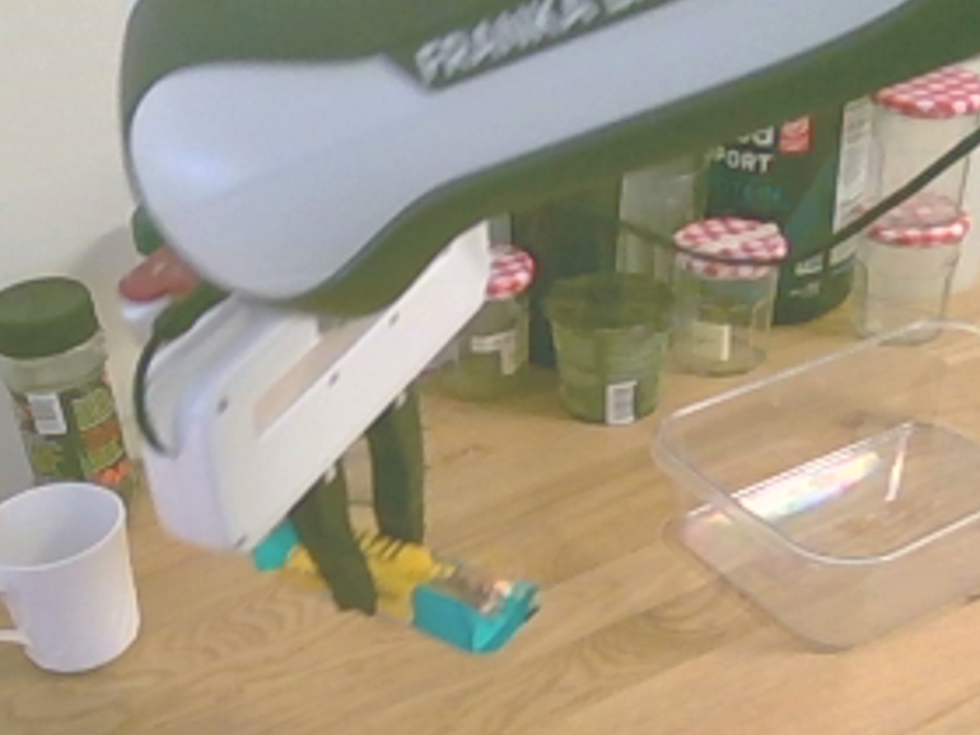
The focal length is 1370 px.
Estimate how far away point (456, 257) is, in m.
0.588
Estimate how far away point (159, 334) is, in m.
0.467
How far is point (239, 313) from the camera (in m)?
0.497
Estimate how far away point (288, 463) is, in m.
0.524
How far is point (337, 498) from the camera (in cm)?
57.2
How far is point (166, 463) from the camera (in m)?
0.498
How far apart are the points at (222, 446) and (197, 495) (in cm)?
2.3
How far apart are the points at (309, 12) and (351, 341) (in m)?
0.227
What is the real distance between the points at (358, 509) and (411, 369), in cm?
6.4
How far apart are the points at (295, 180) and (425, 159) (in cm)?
3.4
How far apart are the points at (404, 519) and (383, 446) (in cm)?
4.2
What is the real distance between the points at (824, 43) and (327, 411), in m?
0.293
